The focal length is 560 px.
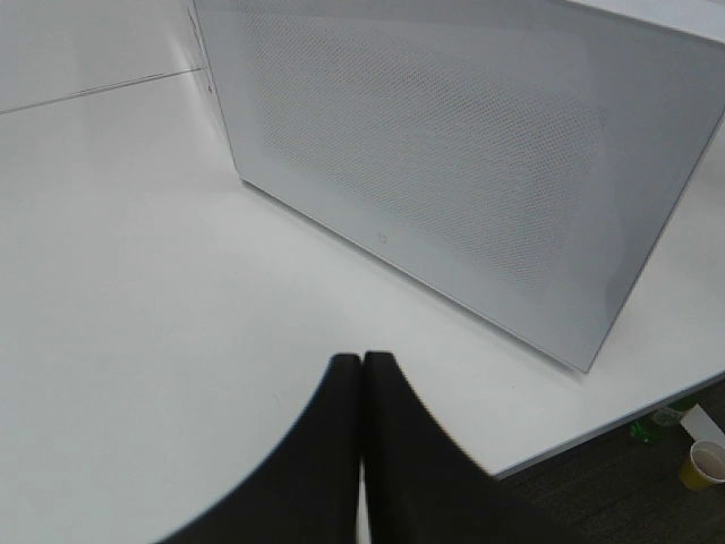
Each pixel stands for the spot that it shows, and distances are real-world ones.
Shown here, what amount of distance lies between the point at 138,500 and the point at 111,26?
0.605 meters

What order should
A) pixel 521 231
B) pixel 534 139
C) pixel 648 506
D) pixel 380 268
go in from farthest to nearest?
pixel 648 506
pixel 380 268
pixel 521 231
pixel 534 139

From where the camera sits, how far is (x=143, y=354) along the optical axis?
420 millimetres

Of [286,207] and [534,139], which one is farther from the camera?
[286,207]

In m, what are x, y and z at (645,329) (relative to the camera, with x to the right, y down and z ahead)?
(0.213, 0.061, 0.422)

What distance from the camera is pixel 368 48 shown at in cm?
33.1

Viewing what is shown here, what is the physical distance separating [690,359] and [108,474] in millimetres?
405

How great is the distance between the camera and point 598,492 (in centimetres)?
107.3

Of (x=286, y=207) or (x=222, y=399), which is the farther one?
(x=286, y=207)

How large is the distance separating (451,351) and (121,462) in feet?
0.771

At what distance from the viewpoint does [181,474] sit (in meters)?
0.359

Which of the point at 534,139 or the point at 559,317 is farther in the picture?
the point at 559,317

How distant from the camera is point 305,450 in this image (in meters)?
0.079

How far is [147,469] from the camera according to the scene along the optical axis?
1.185 ft

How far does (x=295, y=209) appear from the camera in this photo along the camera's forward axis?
512 millimetres

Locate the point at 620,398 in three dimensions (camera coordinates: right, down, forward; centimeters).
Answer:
(17.8, 10.3, 38.6)

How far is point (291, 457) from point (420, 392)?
0.327 m

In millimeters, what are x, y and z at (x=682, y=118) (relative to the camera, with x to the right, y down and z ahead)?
(133, -53, 234)

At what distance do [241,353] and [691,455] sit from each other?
1014 mm

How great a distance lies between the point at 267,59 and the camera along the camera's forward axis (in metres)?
0.403

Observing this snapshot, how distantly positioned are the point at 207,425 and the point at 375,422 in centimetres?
32.2

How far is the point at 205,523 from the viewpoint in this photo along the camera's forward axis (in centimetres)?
6.2

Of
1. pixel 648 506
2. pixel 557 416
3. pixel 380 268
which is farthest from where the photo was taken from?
pixel 648 506
